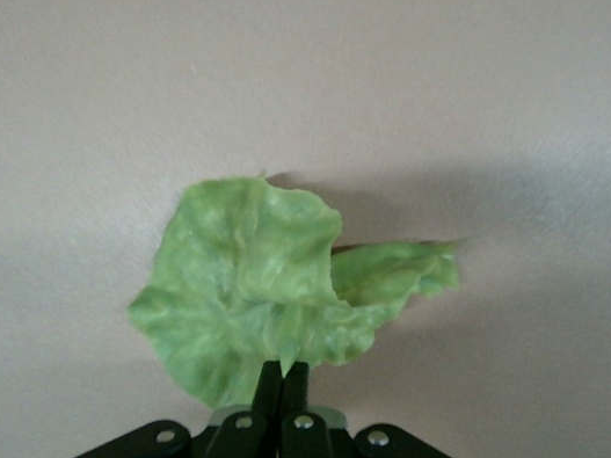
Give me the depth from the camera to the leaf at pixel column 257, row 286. 16.4 cm
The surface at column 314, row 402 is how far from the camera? 18.8 cm
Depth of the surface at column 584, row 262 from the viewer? 18.0 cm
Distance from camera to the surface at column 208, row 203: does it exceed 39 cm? no
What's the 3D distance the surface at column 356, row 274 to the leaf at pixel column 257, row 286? 4.0 cm
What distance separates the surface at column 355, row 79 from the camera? 18.3 cm
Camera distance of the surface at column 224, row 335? 17.6 cm
